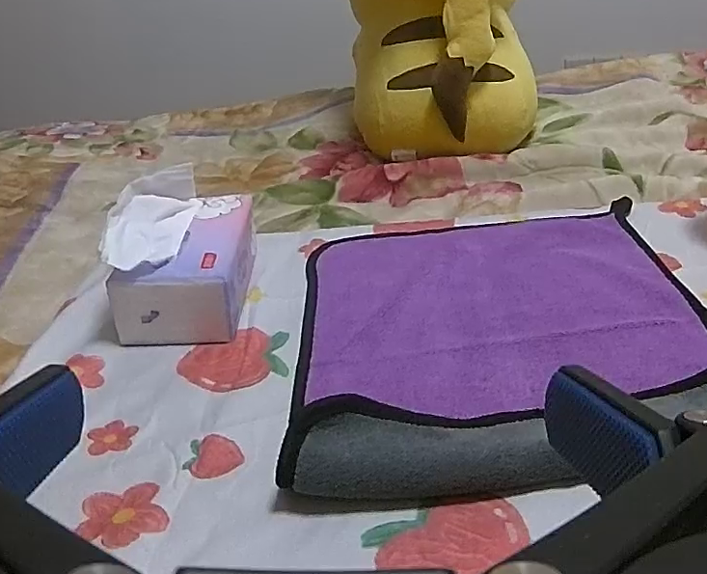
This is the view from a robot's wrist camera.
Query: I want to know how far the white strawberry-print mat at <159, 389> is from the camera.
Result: 0.480m
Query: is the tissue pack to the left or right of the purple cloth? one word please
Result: left
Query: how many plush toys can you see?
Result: just one
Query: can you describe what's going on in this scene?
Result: a gripper with two blue-padded fingers is over a white cloth printed with strawberries and flowers, laid on floral bedding. a purple and grey towel with black edging lies on the cloth beside a pack of tissues. a yellow plush toy with brown stripes sits behind them, facing away, in front of a plain grey wall.
